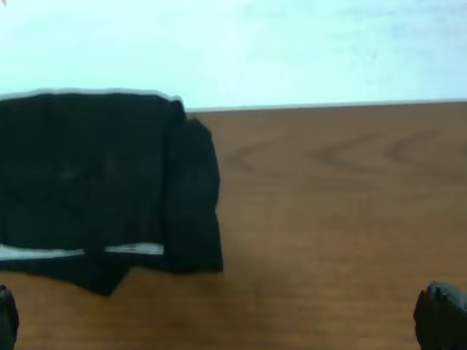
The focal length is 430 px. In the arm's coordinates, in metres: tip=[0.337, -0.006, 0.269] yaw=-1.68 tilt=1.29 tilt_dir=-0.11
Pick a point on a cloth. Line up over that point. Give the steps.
Cloth: pixel (67, 195)
Going straight down, the gripper lands: below the image
Offset right in the image: about -0.148 m
Offset up in the image: about 0.244 m
Image right, in the arm's axes = (cos(yaw), sin(yaw)) = (cos(-1.68), sin(-1.68)) = (-0.109, -0.994)
Image up, in the arm's axes = (-sin(yaw), cos(yaw)) = (0.994, -0.109)
Move = offset right * image right + offset up * image up = -0.148 * (-0.109, -0.994) + 0.244 * (0.994, -0.109) = (0.259, 0.121) m
New position = tip + move = (0.337, -0.006) + (0.259, 0.121) = (0.596, 0.115) m
Length of the move = sqrt(0.259^2 + 0.121^2) = 0.286 m
Lined up before moving (within 0.02 m)? 0.286 >= 0.02, so no
